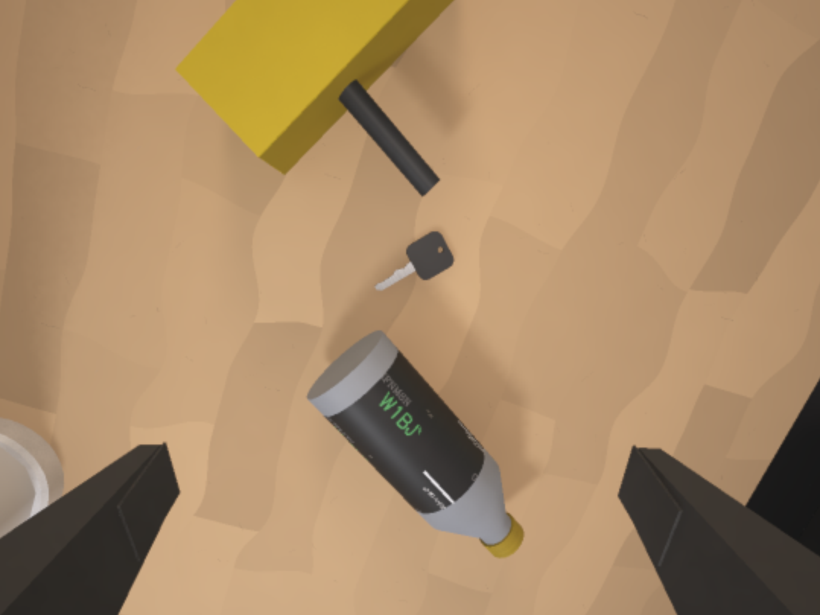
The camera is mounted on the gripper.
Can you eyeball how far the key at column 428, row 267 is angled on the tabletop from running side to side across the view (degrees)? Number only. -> 29
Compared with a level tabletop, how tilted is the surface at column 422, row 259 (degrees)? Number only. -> 0
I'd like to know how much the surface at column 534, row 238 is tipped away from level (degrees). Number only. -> 0
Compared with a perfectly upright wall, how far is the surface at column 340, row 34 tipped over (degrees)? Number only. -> 90
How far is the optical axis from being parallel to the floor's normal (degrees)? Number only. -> 11
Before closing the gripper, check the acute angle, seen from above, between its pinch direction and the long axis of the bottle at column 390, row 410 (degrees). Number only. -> 50
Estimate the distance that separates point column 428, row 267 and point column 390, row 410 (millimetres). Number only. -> 103
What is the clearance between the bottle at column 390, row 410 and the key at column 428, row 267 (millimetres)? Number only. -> 29
